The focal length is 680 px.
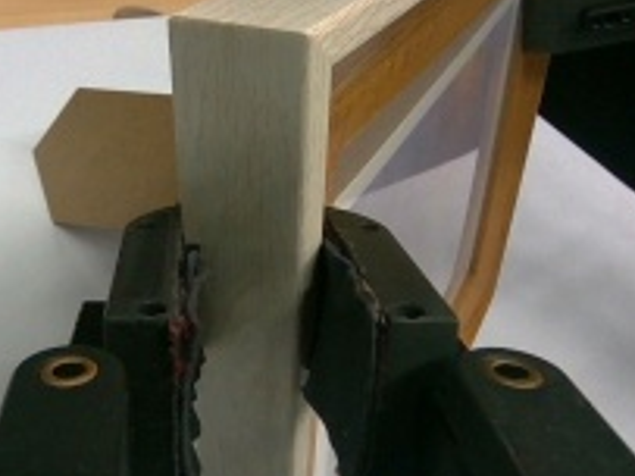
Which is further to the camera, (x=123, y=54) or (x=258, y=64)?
(x=123, y=54)

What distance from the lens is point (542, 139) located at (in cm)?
55.8

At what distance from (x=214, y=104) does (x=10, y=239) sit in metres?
0.213

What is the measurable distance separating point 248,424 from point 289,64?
5.8 centimetres

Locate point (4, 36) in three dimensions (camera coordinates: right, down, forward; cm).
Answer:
(-17.6, -11.5, 35.9)

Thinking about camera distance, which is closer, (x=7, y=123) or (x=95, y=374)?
(x=95, y=374)

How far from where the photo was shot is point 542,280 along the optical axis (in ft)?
1.387

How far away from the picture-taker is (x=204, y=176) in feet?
0.308

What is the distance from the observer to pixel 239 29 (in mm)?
86

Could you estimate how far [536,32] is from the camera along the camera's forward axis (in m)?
0.276

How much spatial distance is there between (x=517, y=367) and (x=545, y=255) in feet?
1.256

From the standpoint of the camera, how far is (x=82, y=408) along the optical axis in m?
0.063

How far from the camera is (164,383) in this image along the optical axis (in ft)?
0.250

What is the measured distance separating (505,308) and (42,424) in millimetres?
351

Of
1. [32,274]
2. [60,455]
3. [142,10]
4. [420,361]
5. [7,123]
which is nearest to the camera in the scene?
[60,455]

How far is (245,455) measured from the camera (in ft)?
0.376

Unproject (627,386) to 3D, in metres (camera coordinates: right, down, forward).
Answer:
(0.158, 0.078, 0.388)

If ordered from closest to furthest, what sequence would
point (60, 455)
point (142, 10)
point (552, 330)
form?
point (60, 455)
point (552, 330)
point (142, 10)

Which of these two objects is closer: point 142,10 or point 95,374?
point 95,374

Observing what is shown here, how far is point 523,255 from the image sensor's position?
43.1cm

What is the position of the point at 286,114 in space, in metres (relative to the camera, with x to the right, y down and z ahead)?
(-0.004, -0.016, 0.086)

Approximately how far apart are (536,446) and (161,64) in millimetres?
381

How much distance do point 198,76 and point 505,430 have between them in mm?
56
